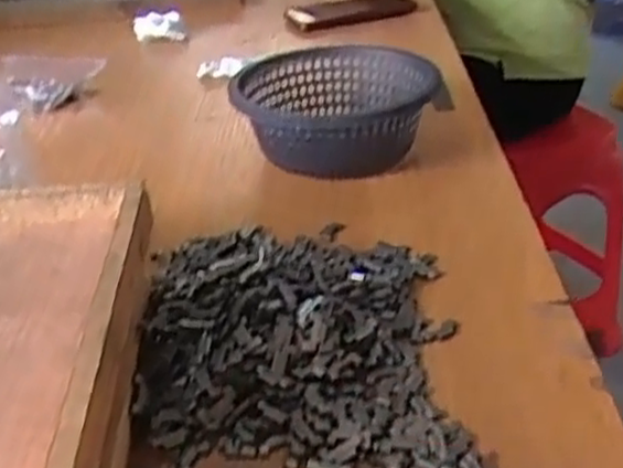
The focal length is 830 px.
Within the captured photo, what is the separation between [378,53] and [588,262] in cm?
105.3

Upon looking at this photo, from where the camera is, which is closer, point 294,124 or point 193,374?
point 193,374

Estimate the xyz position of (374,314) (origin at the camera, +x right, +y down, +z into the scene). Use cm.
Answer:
(3.7, 4.7, 49.5)

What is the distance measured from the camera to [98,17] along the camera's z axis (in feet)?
3.900

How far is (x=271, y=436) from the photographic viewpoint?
1.384 ft

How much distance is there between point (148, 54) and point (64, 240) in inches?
27.33

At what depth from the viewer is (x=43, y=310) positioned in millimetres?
418

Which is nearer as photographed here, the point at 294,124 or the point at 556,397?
the point at 556,397

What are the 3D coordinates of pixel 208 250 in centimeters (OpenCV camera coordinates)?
(-6.9, 1.1, 56.4)

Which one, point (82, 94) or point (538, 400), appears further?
point (82, 94)

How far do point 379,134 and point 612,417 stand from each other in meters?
0.295

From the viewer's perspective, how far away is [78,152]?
89.3cm

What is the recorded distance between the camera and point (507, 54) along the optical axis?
136.9cm

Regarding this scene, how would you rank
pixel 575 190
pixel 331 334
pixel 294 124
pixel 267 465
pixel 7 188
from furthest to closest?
1. pixel 575 190
2. pixel 294 124
3. pixel 7 188
4. pixel 331 334
5. pixel 267 465

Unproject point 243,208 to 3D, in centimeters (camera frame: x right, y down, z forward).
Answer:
(-5.6, -2.1, 68.8)

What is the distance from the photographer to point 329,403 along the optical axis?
42.9 cm

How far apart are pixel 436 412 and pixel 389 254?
0.149 metres

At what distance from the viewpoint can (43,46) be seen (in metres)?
1.255

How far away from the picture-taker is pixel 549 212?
1489mm

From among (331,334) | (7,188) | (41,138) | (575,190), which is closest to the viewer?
(331,334)

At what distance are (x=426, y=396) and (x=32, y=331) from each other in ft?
0.670

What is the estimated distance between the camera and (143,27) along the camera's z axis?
1.116 metres

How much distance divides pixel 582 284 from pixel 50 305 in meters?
1.423
